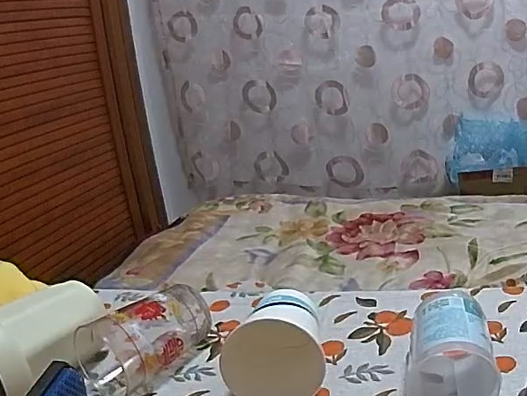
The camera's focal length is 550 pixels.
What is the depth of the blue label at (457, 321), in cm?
35.9
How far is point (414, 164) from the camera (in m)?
2.266
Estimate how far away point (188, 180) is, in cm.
258.3
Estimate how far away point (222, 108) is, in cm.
241.6
